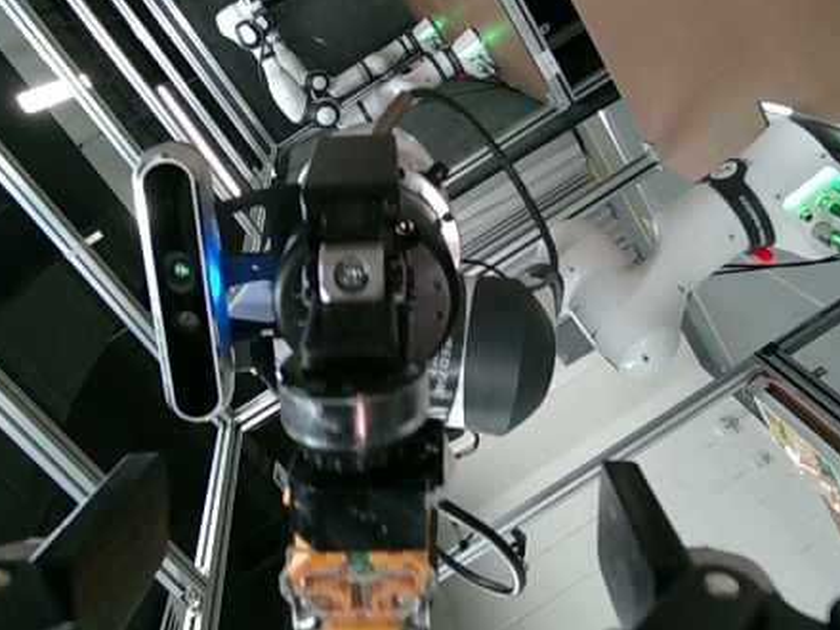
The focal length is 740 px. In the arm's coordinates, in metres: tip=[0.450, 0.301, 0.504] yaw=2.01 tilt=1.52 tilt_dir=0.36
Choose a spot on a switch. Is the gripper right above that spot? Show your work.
Switch: pixel (357, 587)
Spot straight below the gripper: right of the picture
Gap right in the picture ≈ 0.078 m (measured parallel to the ground, though from here the point appears left of the landing spot)
Gap up in the picture ≈ -0.152 m
Picture right, in the arm's axes = (cos(yaw), sin(yaw)) = (cos(2.01), sin(2.01)) = (-0.425, 0.905)
Picture up, in the arm's axes = (-sin(yaw), cos(yaw)) = (-0.905, -0.425)
Move = gap right × picture right + gap up × picture up = 0.078 × (-0.425, 0.905) + (-0.152) × (-0.905, -0.425) = (0.104, 0.135) m
Goal = tip + move = (0.450, 0.301) + (0.104, 0.135) = (0.554, 0.436) m
Distance to move = √(0.104² + 0.135²) = 0.170 m
Lined up (within 0.02 m)? 0.170 ≥ 0.02, so no
